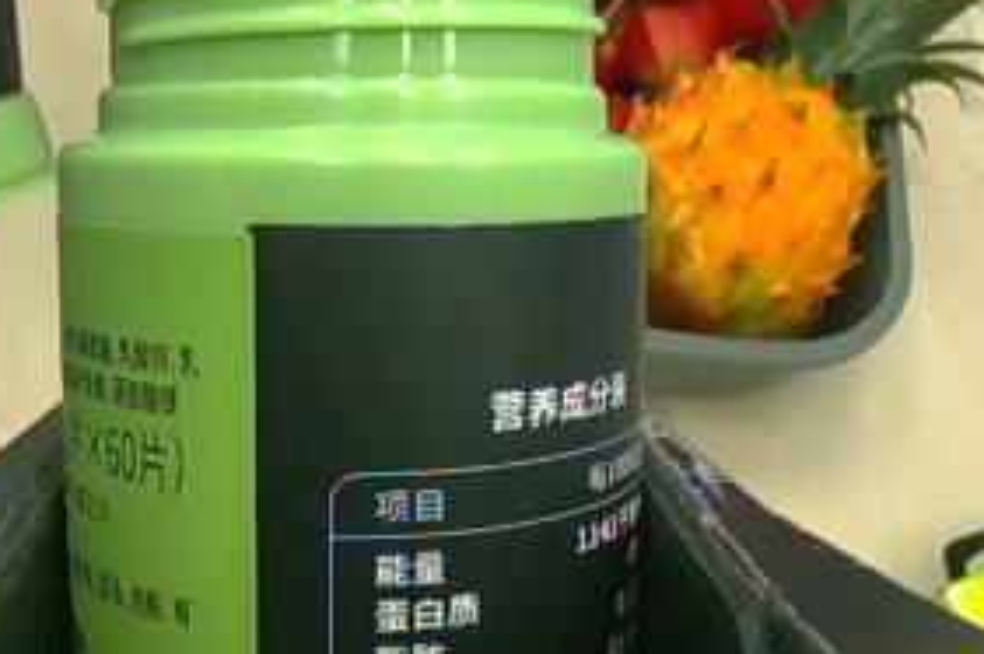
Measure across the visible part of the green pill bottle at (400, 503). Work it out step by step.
True span ≈ 4.4 cm
Edge pixels: (71, 503), (639, 503)
Apparent span = 639 - 71 = 568 px
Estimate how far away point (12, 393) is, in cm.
48.6
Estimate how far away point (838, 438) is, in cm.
53.8
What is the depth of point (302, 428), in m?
0.09
